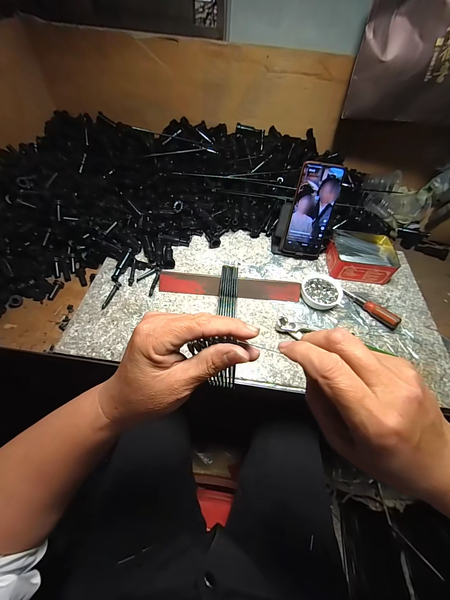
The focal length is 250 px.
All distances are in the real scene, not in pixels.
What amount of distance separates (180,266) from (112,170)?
31.9 cm

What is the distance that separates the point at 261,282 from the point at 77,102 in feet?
2.321

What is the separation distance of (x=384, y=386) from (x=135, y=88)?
0.824m

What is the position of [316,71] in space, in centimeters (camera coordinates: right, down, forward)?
(20.0, -49.9, 54.5)

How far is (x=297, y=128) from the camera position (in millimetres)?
625

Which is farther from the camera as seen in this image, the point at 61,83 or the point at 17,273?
the point at 61,83

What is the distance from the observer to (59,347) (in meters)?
0.391

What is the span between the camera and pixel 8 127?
522 millimetres

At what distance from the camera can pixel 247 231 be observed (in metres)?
0.588

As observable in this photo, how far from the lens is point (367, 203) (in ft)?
2.112

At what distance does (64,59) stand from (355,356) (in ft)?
2.909

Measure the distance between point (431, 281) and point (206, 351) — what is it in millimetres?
639

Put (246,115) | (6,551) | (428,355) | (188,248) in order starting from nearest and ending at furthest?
(6,551), (428,355), (188,248), (246,115)

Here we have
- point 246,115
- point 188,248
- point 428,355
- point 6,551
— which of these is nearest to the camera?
point 6,551

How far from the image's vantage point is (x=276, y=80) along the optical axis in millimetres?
557

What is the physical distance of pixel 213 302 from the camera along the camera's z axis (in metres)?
0.461

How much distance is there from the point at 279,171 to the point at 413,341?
1.464 ft

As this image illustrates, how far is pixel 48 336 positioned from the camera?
428 mm

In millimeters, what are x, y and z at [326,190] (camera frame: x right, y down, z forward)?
(191, -206, 469)

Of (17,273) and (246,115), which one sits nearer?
(17,273)

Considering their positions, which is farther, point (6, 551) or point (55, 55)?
point (55, 55)

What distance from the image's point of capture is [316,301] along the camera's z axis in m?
0.457

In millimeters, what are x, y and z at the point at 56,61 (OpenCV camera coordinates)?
(-402, -572, 598)
